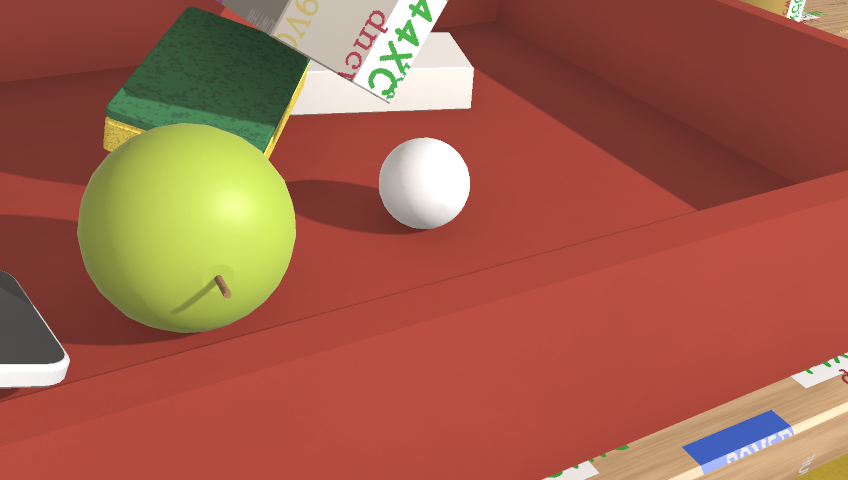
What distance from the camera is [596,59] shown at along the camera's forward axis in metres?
0.536

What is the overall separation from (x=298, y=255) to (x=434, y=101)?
16.8cm

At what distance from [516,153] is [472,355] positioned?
0.800 ft

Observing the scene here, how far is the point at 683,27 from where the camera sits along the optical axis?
46.4cm

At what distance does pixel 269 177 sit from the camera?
0.276m

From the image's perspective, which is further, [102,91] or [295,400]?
[102,91]

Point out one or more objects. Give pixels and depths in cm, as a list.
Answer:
- sponge (210,83): 38.2 cm

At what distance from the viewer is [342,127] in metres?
0.451

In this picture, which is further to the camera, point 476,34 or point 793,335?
point 476,34

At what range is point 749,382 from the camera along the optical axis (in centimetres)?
28.3

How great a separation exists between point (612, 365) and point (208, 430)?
118 millimetres

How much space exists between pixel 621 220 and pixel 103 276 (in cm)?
22.7

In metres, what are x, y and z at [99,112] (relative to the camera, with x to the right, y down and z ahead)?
(-0.179, -0.071, 0.453)

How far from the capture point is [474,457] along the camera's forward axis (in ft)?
0.743

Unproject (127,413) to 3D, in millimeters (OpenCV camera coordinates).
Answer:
(-59, 34, 163)

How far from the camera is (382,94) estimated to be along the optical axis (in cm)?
35.0

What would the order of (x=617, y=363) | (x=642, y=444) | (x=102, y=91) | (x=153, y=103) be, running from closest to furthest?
(x=617, y=363)
(x=642, y=444)
(x=153, y=103)
(x=102, y=91)

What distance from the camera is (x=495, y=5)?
0.622 m
